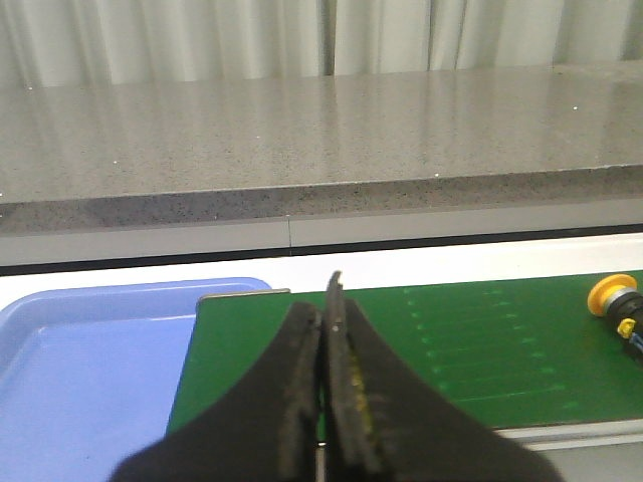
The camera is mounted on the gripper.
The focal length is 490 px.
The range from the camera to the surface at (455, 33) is 42.6in.
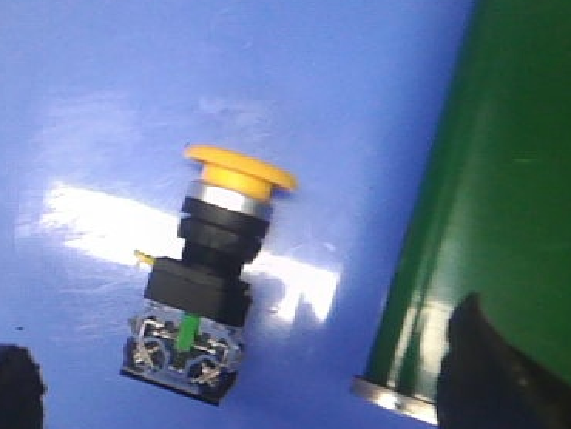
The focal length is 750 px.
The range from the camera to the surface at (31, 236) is 10.3in.
